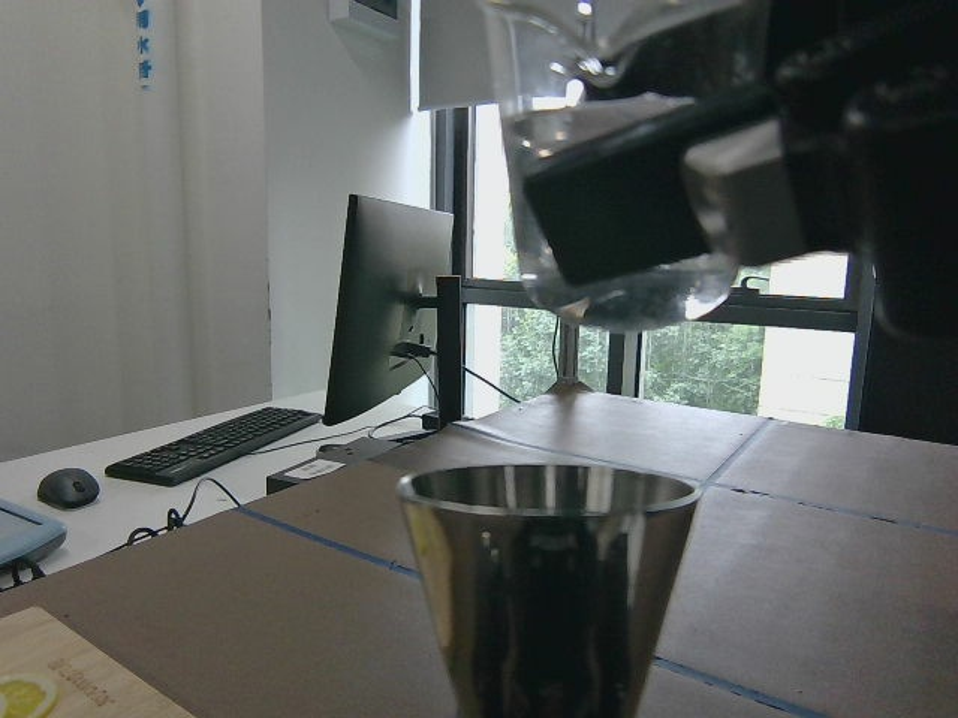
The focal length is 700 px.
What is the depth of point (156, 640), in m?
0.51
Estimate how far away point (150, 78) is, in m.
2.27
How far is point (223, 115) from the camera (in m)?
2.32
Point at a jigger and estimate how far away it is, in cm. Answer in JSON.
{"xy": [544, 605], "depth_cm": 21.0}
